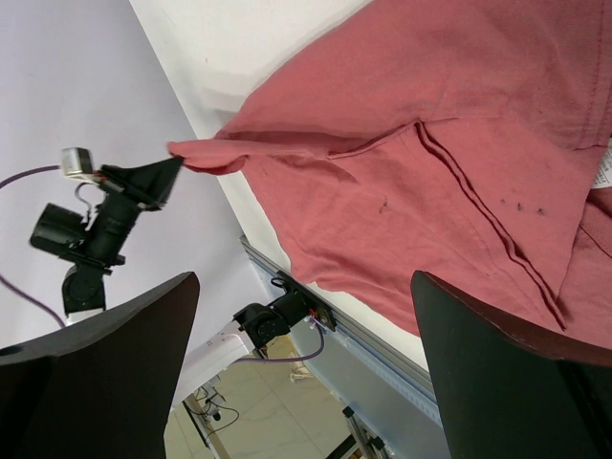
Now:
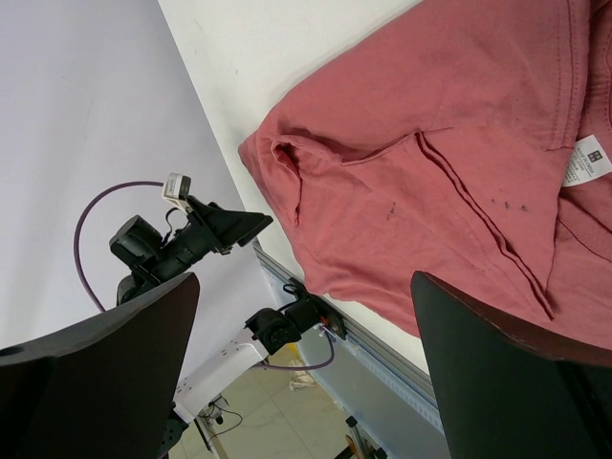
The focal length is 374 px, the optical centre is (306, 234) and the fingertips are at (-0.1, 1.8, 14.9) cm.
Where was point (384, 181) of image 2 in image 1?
[378, 175]
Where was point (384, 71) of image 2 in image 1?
[376, 52]
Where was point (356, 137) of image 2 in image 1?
[345, 126]
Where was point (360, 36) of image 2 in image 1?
[349, 12]
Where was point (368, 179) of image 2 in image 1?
[359, 173]
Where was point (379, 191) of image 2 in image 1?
[371, 186]
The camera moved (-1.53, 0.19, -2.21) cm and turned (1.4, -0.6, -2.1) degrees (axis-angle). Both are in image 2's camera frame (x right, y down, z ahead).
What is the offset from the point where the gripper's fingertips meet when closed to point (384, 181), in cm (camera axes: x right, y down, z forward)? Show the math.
Match in image 1: (378, 175)
Lens distortion: small
With the camera's turn undone = (378, 175) rotated by (-1.4, 0.6, 2.1) degrees = (384, 187)
Shift in y = 187 - 181 = 6 px, too small to triangulate
Depth by eye: about 35.9 cm
Right of the camera = (x - centre x) * depth / focal length = (384 - 306) * 35.9 / 374 = 7.5 cm
Down from the camera = (y - centre y) * depth / focal length = (181 - 234) * 35.9 / 374 = -5.1 cm
From the fingertips = (right, down, depth) - fingertips = (7.5, -5.1, 35.9) - (-0.1, 1.8, 14.9) = (7.6, -6.9, 21.0) cm
Would the fingertips close on that exact spot? no
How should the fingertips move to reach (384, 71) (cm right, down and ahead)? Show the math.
Match in image 1: (376, 52)
Lens distortion: small
With the camera's turn undone = (376, 52) rotated by (-1.4, 0.6, 2.1) degrees = (386, 66)
Shift in y = 66 - 71 = -5 px, too small to triangulate
Depth by eye: about 30.1 cm
Right of the camera = (x - centre x) * depth / focal length = (384 - 306) * 30.1 / 374 = 6.3 cm
Down from the camera = (y - centre y) * depth / focal length = (71 - 234) * 30.1 / 374 = -13.1 cm
From the fingertips = (right, down, depth) - fingertips = (6.3, -13.1, 30.1) - (-0.1, 1.8, 14.9) = (6.4, -14.9, 15.2) cm
Would the fingertips close on that exact spot? no
